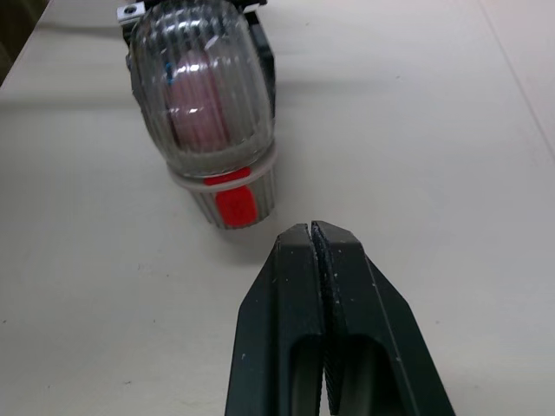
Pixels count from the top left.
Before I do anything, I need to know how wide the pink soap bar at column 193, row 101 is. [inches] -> 0.7 in
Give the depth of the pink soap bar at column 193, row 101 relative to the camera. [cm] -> 11.8 cm
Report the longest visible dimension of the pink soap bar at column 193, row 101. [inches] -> 1.3 in
